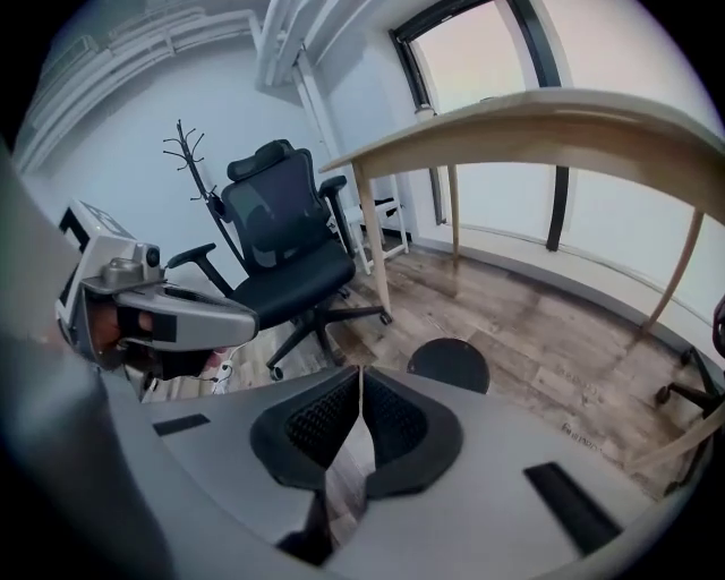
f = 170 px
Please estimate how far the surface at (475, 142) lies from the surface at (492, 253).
about 95.3 centimetres

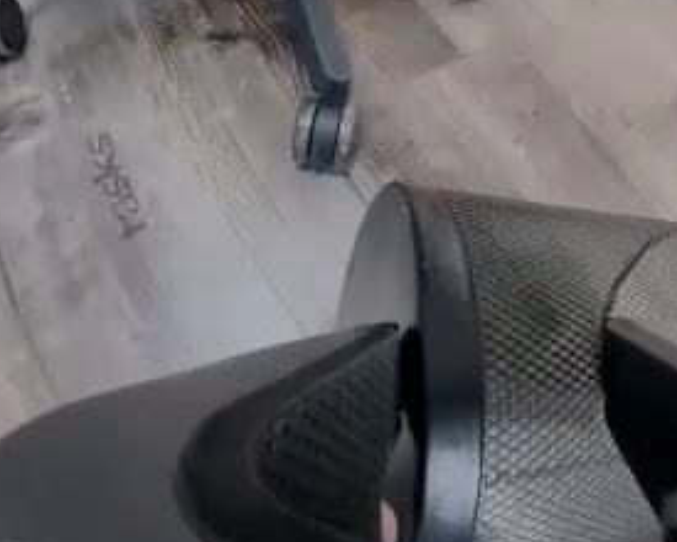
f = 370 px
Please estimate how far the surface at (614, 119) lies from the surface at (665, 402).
about 48.8 centimetres

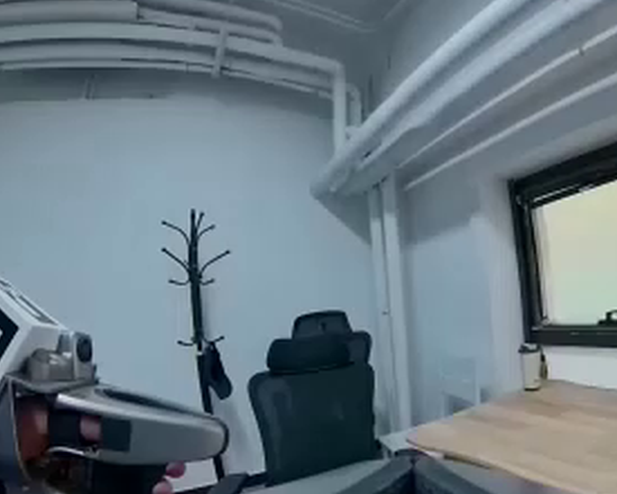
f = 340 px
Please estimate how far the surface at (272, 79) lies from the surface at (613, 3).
about 182.1 centimetres

